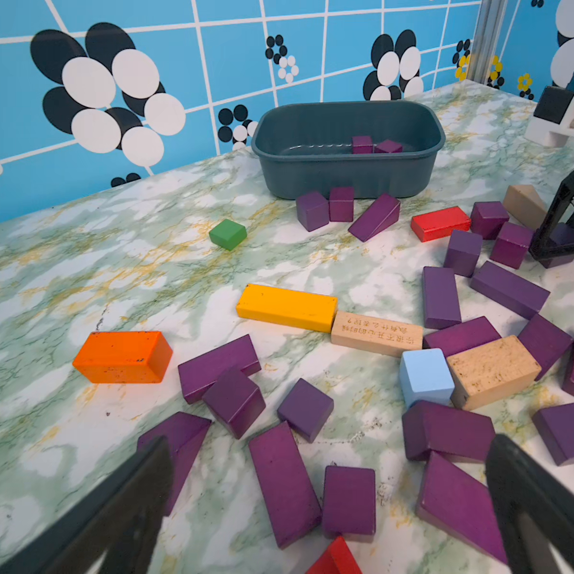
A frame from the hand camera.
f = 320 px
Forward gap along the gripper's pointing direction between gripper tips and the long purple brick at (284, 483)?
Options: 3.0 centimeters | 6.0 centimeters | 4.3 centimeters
6.0 centimeters
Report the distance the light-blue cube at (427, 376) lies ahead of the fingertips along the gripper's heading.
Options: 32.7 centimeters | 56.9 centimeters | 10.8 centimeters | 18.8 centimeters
10.8 centimeters
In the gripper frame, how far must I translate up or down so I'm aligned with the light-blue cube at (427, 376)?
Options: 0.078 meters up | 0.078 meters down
0.078 meters down
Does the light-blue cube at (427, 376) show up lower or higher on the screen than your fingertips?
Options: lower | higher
higher
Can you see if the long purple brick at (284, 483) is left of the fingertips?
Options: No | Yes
Yes
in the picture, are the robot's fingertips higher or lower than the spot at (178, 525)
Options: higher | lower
higher
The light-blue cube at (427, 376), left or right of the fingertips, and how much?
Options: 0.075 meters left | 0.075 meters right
0.075 meters right
